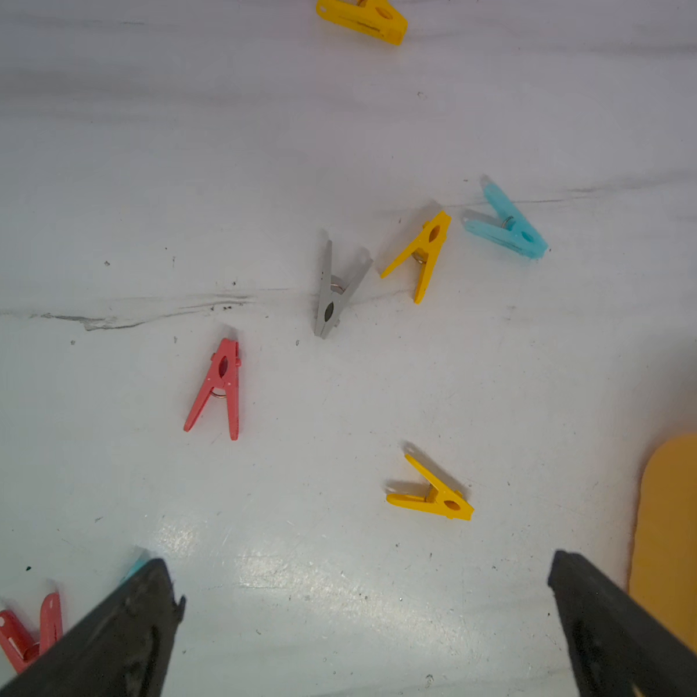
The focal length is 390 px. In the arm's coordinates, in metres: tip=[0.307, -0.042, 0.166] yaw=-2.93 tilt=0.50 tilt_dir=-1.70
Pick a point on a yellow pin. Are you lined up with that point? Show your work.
Yellow pin: pixel (420, 254)
Going straight down, the gripper lands at: (304, 433)
Gap right in the picture: about 0.074 m
Gap up in the picture: about 0.107 m
Picture right, in the arm's axes = (cos(yaw), sin(yaw)) = (cos(-2.93), sin(-2.93)) = (-0.978, -0.210)
Picture up, in the arm's axes = (-sin(yaw), cos(yaw)) = (0.210, -0.978)
Move = gap right * picture right + gap up * picture up = 0.074 * (-0.978, -0.210) + 0.107 * (0.210, -0.978) = (-0.050, -0.120) m
New position = tip + move = (0.307, -0.042) + (-0.050, -0.120) = (0.257, -0.162) m
Length of the move = sqrt((-0.050)^2 + (-0.120)^2) = 0.130 m
Lined up (within 0.02 m)? 0.130 >= 0.02, so no
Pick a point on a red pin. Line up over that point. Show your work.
Red pin: pixel (216, 390)
Going straight down, the gripper lands at: (304, 433)
Gap right in the picture: about -0.053 m
Gap up in the picture: about 0.027 m
Picture right, in the arm's axes = (cos(yaw), sin(yaw)) = (cos(-2.93), sin(-2.93)) = (-0.978, -0.210)
Picture up, in the arm's axes = (-sin(yaw), cos(yaw)) = (0.210, -0.978)
Move = gap right * picture right + gap up * picture up = -0.053 * (-0.978, -0.210) + 0.027 * (0.210, -0.978) = (0.058, -0.015) m
New position = tip + move = (0.307, -0.042) + (0.058, -0.015) = (0.365, -0.057) m
Length of the move = sqrt(0.058^2 + (-0.015)^2) = 0.060 m
Lined up before the move (within 0.02 m)? 0.060 >= 0.02, so no
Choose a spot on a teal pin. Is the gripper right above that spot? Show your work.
Teal pin: pixel (507, 222)
Going straight down, the gripper lands at: (304, 433)
Gap right in the picture: about 0.134 m
Gap up in the picture: about 0.128 m
Picture right, in the arm's axes = (cos(yaw), sin(yaw)) = (cos(-2.93), sin(-2.93)) = (-0.978, -0.210)
Picture up, in the arm's axes = (-sin(yaw), cos(yaw)) = (0.210, -0.978)
Move = gap right * picture right + gap up * picture up = 0.134 * (-0.978, -0.210) + 0.128 * (0.210, -0.978) = (-0.104, -0.153) m
New position = tip + move = (0.307, -0.042) + (-0.104, -0.153) = (0.203, -0.195) m
Length of the move = sqrt((-0.104)^2 + (-0.153)^2) = 0.185 m
Lined up (within 0.02 m)? 0.185 >= 0.02, so no
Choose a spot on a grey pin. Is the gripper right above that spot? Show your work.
Grey pin: pixel (336, 288)
Going straight down, the gripper lands at: (304, 433)
Gap right in the picture: about 0.020 m
Gap up in the picture: about 0.086 m
Picture right, in the arm's axes = (cos(yaw), sin(yaw)) = (cos(-2.93), sin(-2.93)) = (-0.978, -0.210)
Picture up, in the arm's axes = (-sin(yaw), cos(yaw)) = (0.210, -0.978)
Move = gap right * picture right + gap up * picture up = 0.020 * (-0.978, -0.210) + 0.086 * (0.210, -0.978) = (-0.002, -0.088) m
New position = tip + move = (0.307, -0.042) + (-0.002, -0.088) = (0.305, -0.130) m
Length of the move = sqrt((-0.002)^2 + (-0.088)^2) = 0.088 m
Lined up (within 0.02 m)? 0.088 >= 0.02, so no
